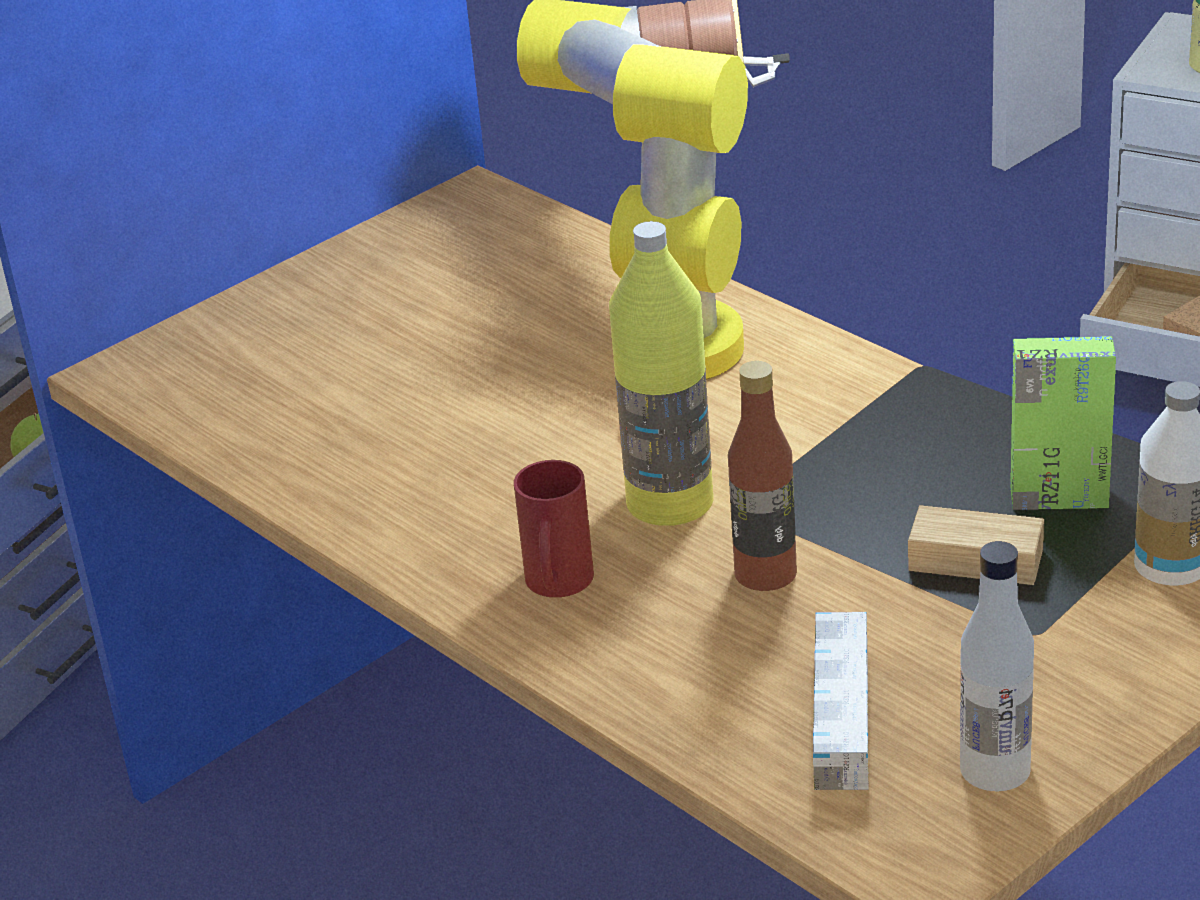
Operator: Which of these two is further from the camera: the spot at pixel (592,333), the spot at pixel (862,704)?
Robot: the spot at pixel (592,333)
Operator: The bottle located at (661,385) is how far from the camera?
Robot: 2.3 m
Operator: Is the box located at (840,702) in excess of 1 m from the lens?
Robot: yes
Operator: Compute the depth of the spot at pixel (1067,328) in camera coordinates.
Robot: 3.9 m
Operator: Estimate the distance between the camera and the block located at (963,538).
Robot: 2.3 m
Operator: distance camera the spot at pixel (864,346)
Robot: 2.7 m
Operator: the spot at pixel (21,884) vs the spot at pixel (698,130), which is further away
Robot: the spot at pixel (21,884)
